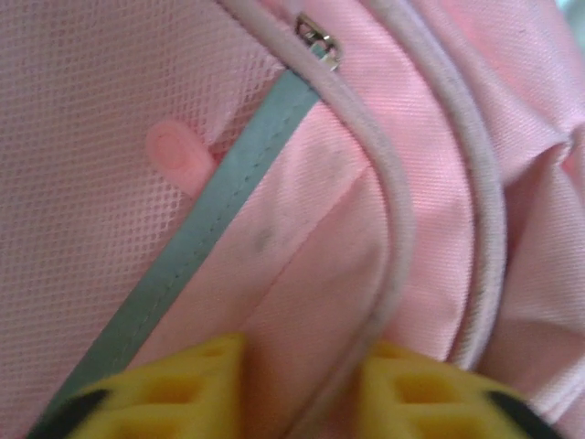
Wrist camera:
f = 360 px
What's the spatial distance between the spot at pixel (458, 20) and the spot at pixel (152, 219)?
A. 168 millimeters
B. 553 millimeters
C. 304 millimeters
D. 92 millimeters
D
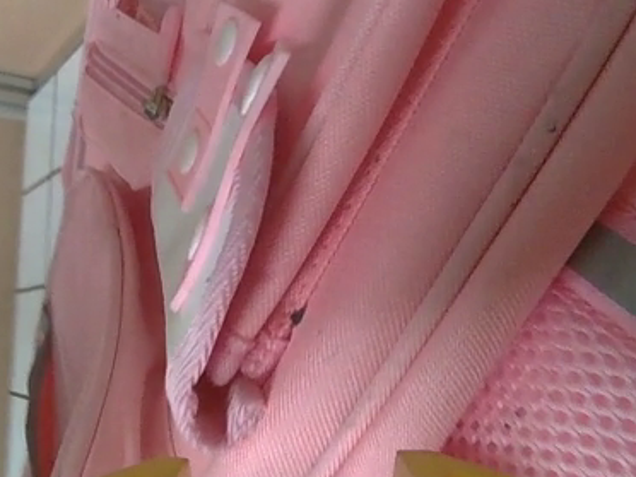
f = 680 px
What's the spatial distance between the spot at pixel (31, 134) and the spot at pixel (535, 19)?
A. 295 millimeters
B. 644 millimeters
B
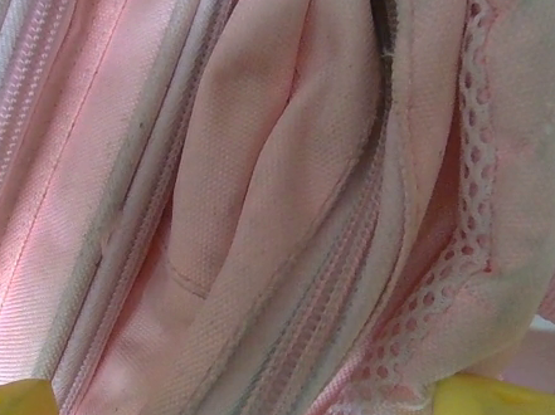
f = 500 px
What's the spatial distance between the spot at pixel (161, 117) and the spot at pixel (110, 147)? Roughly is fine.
13 millimeters
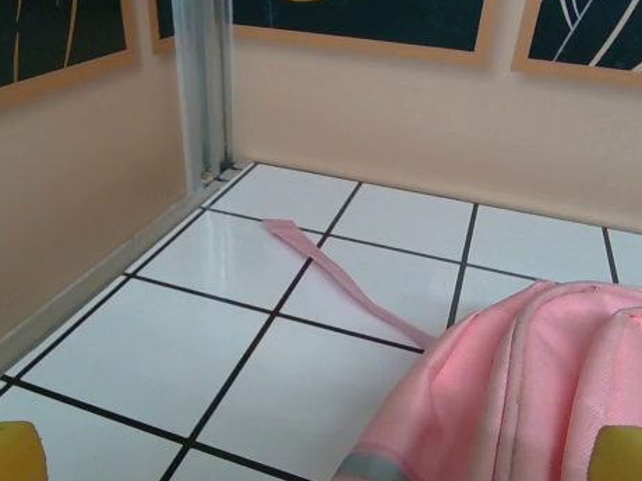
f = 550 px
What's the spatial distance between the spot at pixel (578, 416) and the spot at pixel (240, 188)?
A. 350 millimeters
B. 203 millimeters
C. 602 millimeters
A
